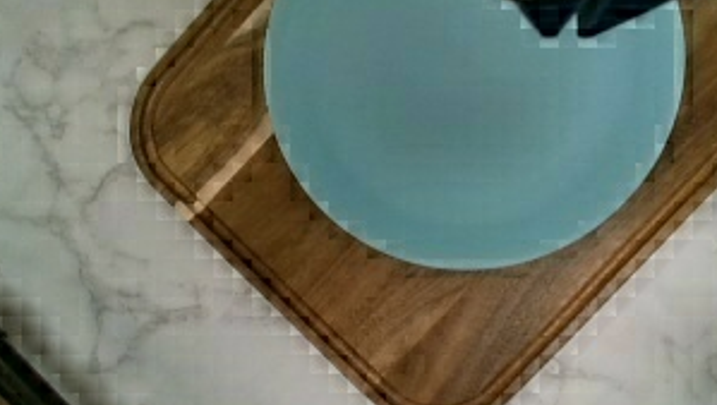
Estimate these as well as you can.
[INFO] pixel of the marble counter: (x=61, y=137)
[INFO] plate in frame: Yes
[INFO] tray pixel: (x=423, y=353)
